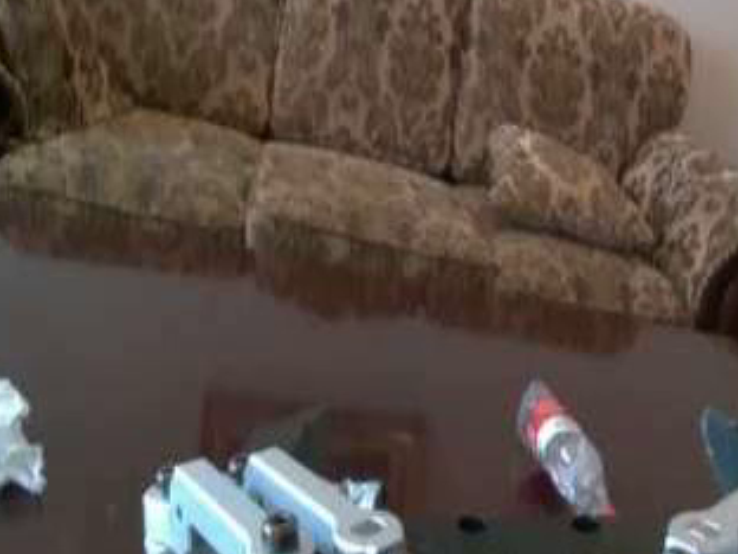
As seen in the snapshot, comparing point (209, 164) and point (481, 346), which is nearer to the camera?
point (481, 346)

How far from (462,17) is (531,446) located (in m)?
1.598

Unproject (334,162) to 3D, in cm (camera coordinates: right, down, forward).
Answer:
(-8.9, -24.6, 217.9)

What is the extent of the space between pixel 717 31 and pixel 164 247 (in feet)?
7.330

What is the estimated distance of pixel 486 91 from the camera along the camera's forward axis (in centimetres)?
235.8

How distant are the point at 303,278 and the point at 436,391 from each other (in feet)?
1.137

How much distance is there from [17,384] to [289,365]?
321 mm

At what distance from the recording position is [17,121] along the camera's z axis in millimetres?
1794

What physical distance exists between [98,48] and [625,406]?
1.550 m

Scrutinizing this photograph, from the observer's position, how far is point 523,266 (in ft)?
6.104

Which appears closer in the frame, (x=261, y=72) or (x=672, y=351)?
(x=672, y=351)

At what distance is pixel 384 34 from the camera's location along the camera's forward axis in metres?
2.312

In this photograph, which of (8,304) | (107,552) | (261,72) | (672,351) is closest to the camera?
(107,552)

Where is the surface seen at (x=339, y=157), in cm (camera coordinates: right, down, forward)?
(-7.8, -26.3, 223.8)

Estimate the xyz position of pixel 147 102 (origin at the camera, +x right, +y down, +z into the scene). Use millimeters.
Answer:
(-617, -376, 2251)

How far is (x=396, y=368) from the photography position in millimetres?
1121

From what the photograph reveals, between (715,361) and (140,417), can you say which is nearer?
(140,417)

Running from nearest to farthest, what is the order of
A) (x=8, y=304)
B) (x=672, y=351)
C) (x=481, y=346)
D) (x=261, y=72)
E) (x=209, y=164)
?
(x=8, y=304)
(x=481, y=346)
(x=672, y=351)
(x=209, y=164)
(x=261, y=72)

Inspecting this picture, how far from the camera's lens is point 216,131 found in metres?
2.213

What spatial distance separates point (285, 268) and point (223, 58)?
106.9 centimetres

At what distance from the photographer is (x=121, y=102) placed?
2.174 metres

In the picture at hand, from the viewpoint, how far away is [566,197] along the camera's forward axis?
6.594 ft

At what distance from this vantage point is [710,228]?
1.923 meters
